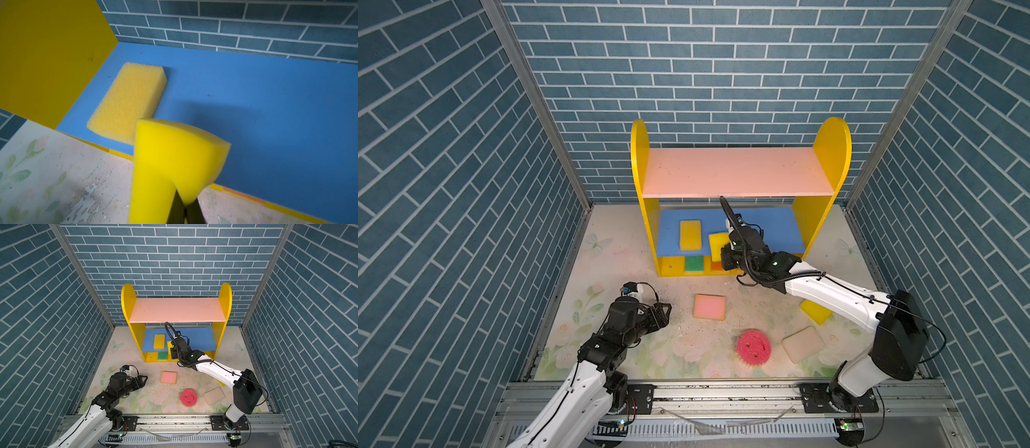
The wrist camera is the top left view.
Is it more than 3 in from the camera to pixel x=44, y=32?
Yes

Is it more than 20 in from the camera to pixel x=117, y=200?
No

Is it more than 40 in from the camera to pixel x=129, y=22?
No

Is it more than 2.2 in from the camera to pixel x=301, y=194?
Yes

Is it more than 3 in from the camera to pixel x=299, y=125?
Yes

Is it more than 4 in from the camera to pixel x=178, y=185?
No

